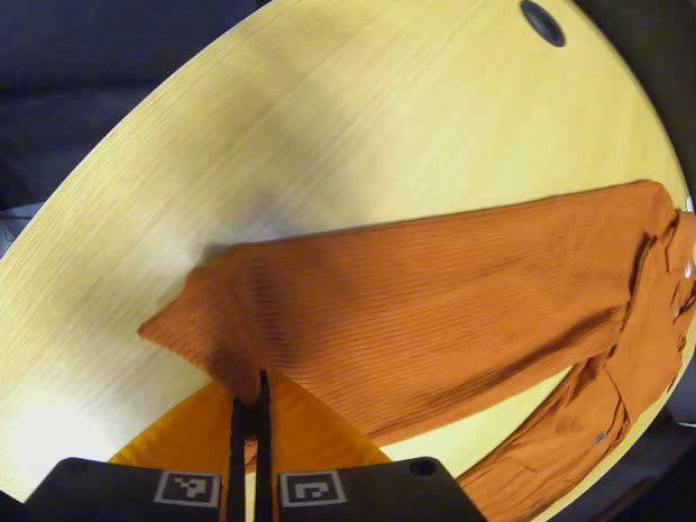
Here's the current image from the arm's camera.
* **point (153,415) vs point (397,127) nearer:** Point (153,415)
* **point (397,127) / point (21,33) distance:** 49.3 centimeters
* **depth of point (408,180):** 19.1 centimeters
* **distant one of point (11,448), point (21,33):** Point (21,33)
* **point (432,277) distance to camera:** 19.8 centimeters
